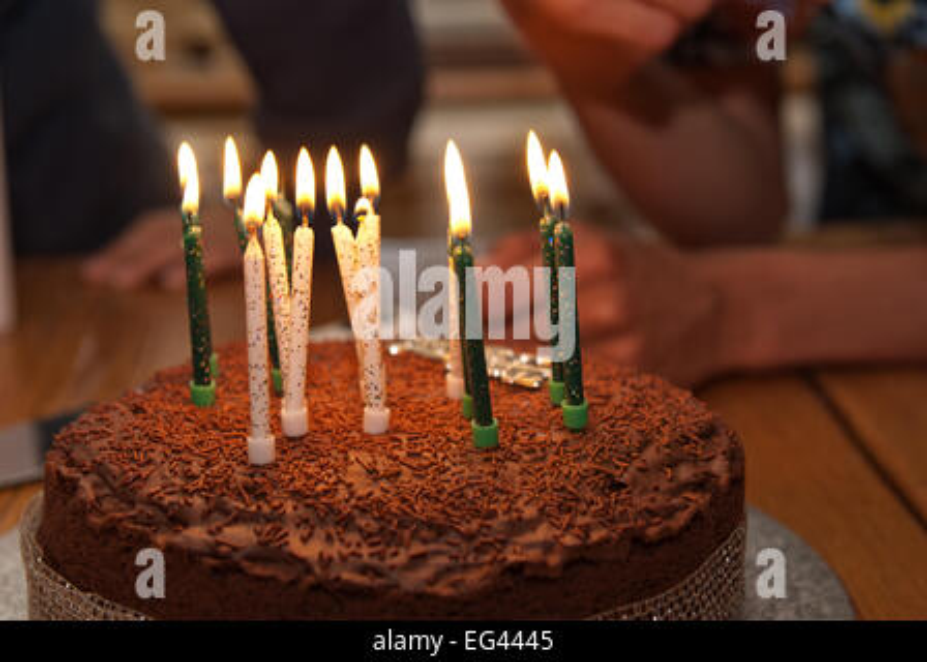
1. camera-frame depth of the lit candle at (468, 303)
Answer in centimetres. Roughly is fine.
That's 49cm.
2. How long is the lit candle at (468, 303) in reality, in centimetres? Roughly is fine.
It's 10cm long.
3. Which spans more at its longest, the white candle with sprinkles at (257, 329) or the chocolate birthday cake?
The chocolate birthday cake is the larger one.
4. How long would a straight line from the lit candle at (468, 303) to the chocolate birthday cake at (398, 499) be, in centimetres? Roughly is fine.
Around 6cm, point to point.
